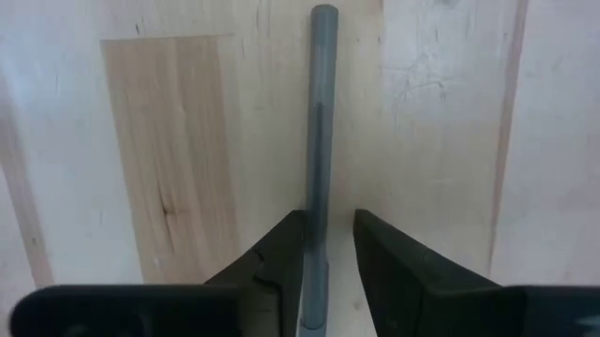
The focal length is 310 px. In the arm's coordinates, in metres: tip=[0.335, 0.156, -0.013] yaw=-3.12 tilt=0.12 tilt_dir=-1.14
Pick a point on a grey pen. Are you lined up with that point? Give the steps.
Grey pen: at (319, 140)
Where the gripper would land: (330, 222)
Gap right in the image ≈ -0.004 m
Gap up in the image ≈ 0.029 m
Image right, in the arm's axes = (cos(yaw), sin(yaw)) = (cos(-3.12), sin(-3.12)) = (-1.000, -0.022)
Image up, in the arm's axes = (-sin(yaw), cos(yaw)) = (0.022, -1.000)
Move = gap right · image right + gap up · image up = -0.004 · (-1.000, -0.022) + 0.029 · (0.022, -1.000) = (0.005, -0.029) m
New position = tip + move = (0.335, 0.156) + (0.005, -0.029) = (0.340, 0.127) m
Length of the move = √(0.005² + (-0.029)²) = 0.029 m
Lined up (within 0.02 m)? 0.029 ≥ 0.02, so no
